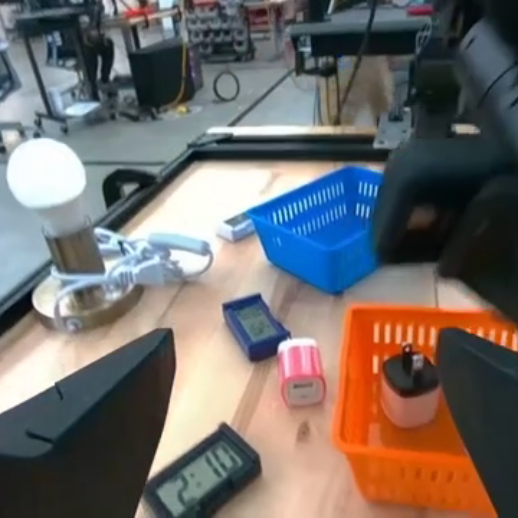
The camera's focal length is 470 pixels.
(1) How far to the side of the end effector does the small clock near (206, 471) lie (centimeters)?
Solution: 4.4 centimeters left
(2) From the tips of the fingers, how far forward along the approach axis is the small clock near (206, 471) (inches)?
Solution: 4.3 inches
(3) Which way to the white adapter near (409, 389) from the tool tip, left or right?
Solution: right
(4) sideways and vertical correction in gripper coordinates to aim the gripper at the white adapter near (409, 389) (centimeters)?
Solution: 7.2 centimeters right, then 10.4 centimeters down
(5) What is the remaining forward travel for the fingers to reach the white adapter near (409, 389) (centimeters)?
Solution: 13.1 centimeters
